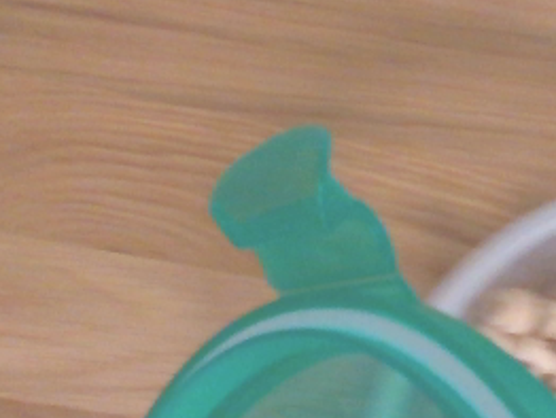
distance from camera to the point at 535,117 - 42.4 centimeters
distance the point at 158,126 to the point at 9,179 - 4.8 centimeters
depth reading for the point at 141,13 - 40.9 centimeters
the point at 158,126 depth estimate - 40.8 centimeters
